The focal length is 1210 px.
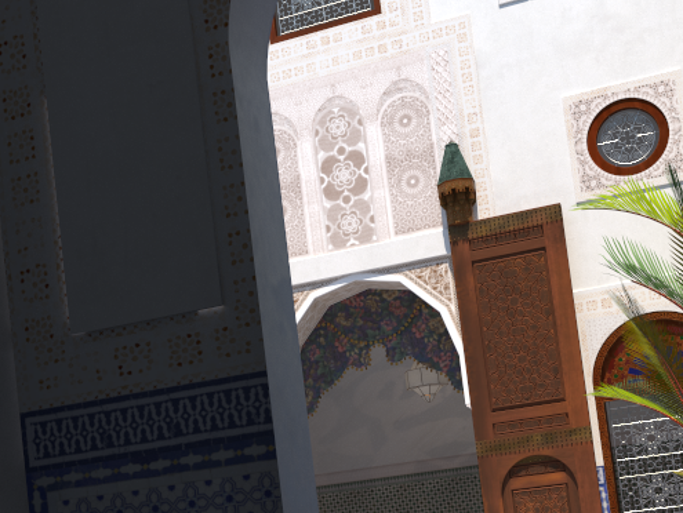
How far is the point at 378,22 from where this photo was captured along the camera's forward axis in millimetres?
6876

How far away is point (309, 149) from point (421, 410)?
2.63 metres

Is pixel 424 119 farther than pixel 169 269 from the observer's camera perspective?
Yes

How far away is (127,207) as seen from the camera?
186 cm

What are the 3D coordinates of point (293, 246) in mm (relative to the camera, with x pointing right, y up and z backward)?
(-269, 52, -6779)

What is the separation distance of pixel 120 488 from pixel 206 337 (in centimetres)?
26

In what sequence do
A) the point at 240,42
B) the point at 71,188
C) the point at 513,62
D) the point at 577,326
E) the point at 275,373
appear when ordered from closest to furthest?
the point at 275,373 → the point at 240,42 → the point at 71,188 → the point at 577,326 → the point at 513,62

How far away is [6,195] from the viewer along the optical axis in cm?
194

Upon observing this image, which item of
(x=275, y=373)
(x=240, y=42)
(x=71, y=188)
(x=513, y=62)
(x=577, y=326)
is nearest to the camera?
(x=275, y=373)

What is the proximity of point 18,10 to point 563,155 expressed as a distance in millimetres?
4743

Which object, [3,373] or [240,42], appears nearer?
[240,42]

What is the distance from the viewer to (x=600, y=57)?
21.3 feet

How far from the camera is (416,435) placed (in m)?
8.72

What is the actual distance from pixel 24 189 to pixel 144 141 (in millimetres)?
221

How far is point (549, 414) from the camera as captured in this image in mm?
6123

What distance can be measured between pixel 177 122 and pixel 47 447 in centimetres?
53

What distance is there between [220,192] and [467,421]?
7.01 metres

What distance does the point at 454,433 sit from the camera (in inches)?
340

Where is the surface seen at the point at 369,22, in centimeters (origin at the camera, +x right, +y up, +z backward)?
(14, 124, -689)

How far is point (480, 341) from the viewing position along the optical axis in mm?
6300

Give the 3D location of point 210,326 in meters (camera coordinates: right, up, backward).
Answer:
(-0.19, -0.10, -1.79)

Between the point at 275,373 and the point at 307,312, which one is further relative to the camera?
the point at 307,312

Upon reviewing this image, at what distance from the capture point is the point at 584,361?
6.19 metres
